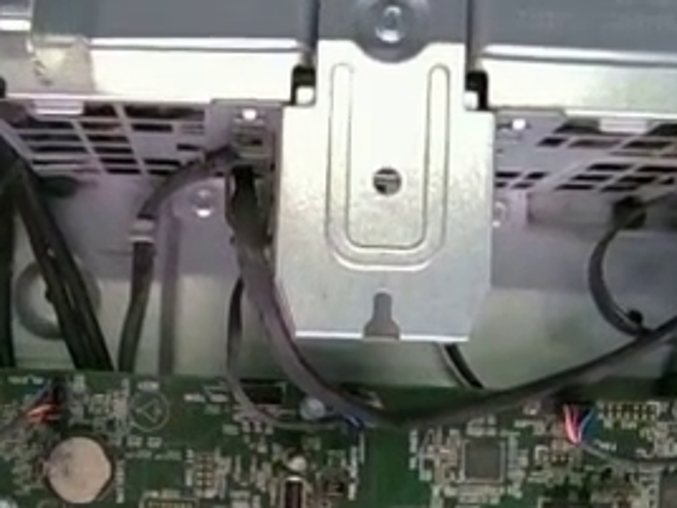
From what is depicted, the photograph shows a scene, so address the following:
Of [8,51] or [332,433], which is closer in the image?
[8,51]

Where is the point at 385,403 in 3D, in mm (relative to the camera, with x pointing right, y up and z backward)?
(14, -46, -309)

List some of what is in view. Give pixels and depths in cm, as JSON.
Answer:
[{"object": "metal drive cage", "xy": [372, 8], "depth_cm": 24.0}]

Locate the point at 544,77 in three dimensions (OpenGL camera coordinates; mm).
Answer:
(45, 39, -245)

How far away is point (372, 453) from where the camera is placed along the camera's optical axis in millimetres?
308

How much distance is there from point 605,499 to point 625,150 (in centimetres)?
10.6

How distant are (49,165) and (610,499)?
0.198m

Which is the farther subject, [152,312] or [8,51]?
[152,312]

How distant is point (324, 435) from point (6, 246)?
120 millimetres

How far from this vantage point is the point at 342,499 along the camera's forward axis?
0.999 ft

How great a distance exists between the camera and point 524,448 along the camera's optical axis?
12.34 inches

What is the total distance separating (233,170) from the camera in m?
0.255

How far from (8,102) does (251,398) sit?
0.386 feet

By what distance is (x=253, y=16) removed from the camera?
0.238 m

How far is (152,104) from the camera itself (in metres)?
0.240

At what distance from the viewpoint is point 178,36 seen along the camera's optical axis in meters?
0.236

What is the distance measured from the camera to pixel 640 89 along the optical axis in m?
0.247

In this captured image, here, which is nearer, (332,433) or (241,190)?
(241,190)
